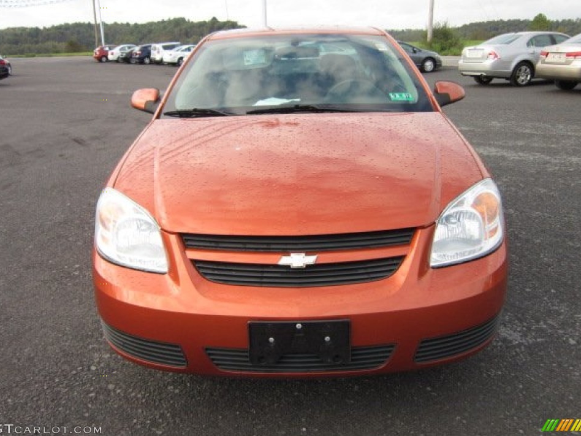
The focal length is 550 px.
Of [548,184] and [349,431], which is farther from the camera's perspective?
[548,184]

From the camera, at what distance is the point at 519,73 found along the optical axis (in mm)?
14367

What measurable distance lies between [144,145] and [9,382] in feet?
3.95

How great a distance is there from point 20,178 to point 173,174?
4.48 m

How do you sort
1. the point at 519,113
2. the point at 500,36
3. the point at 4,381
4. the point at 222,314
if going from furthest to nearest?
the point at 500,36, the point at 519,113, the point at 4,381, the point at 222,314

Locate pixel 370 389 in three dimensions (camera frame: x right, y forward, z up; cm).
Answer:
(33, 225, -70)

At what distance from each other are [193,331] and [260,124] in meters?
1.24

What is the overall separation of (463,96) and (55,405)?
301cm

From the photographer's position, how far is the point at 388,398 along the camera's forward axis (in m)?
2.19

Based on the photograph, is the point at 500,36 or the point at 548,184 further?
the point at 500,36

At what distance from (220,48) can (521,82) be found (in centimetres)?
1303

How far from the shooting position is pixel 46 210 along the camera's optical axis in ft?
15.8

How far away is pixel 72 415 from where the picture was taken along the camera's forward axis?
2132 mm

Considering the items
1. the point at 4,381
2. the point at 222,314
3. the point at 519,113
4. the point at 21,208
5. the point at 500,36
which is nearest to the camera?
the point at 222,314

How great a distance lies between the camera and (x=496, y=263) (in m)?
2.03

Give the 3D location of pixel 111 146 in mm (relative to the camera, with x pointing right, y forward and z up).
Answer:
(-2517, 7715, 1011)

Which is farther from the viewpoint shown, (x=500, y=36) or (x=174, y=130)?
(x=500, y=36)

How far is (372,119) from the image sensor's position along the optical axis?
2797 mm

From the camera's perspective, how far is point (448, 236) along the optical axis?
2004 mm

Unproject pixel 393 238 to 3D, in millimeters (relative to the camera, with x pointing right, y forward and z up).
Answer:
(366, 1942, -72)

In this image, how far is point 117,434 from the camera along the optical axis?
6.66ft

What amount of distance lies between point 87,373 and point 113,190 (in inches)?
32.7

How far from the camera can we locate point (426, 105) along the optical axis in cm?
305
